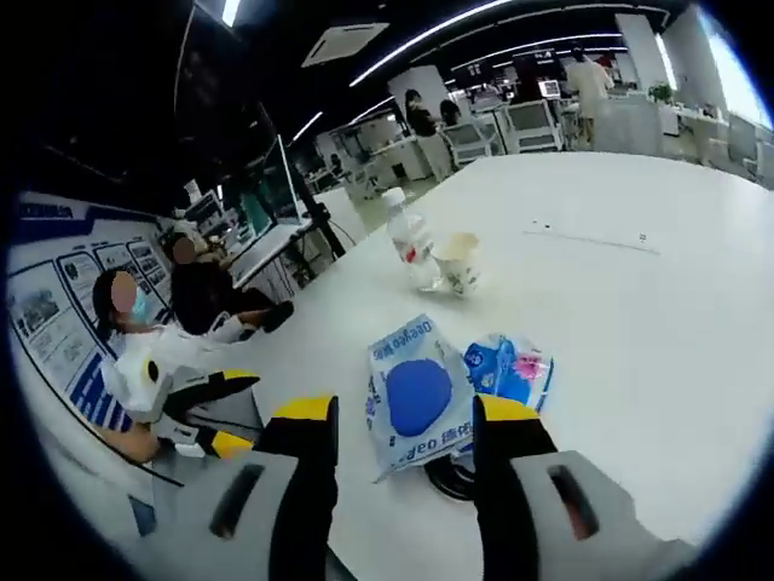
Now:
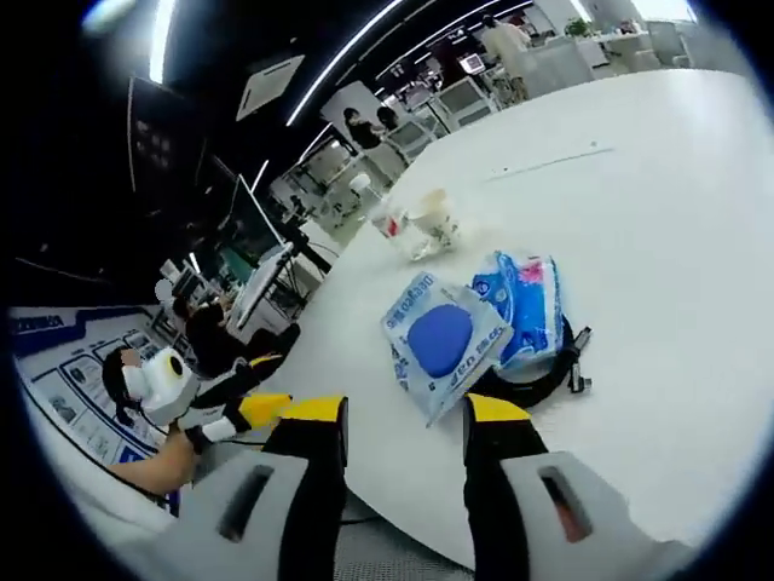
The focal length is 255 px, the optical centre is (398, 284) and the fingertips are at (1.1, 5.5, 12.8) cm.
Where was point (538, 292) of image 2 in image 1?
[525, 390]
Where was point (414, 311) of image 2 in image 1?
[403, 352]
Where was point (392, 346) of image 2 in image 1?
[371, 378]
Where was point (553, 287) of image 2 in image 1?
[540, 393]
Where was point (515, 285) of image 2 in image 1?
[507, 373]
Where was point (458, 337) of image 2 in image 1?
[433, 404]
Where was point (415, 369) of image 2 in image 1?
[383, 414]
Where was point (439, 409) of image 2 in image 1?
[390, 470]
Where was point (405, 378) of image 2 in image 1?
[372, 416]
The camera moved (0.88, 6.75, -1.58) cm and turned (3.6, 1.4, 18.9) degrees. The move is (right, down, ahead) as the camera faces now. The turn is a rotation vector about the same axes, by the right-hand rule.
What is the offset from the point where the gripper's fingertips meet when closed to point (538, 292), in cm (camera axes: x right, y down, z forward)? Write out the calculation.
Match in image 1: (525, 390)
Lens distortion: too large to triangulate
Depth ≈ 22.6 cm
Right of the camera ≈ 13.9 cm
Down from the camera ≈ 0.8 cm
Offset = (right, down, depth) − fingertips = (13.9, 0.8, 22.6) − (1.1, 5.5, 12.8) = (12.8, -4.7, 9.8) cm
Between the fingers? no
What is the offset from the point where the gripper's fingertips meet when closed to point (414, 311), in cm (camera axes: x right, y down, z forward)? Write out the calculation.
Match in image 1: (403, 352)
Lens distortion: small
Corrected for the turn = (403, 352) rotated by (-3.6, -1.4, -18.9) degrees = (422, 365)
Parallax in y = 365 − 311 = 54 px
Pixels from centre = 365 − 284 = 81 px
Depth = (focal length × move down − pixels from centre × move ahead) ÷ parallax = (255 × 6.75 − 81 × (-1.58)) ÷ 54 = (1721.25 − (-127.98)) ÷ 54 = 1849.23 ÷ 54 = 34.2 cm
Right of the camera = (x − centre x) × depth ÷ focal length = (414 − 398) × 34.2 ÷ 255 = 2.1 cm
Down from the camera = (y − centre y) × depth ÷ focal length = (311 − 284) × 34.2 ÷ 255 = 3.6 cm
Offset = (right, down, depth) − fingertips = (2.1, 3.6, 34.2) − (1.1, 5.5, 12.8) = (1.0, -1.9, 21.4) cm
Between the fingers? no
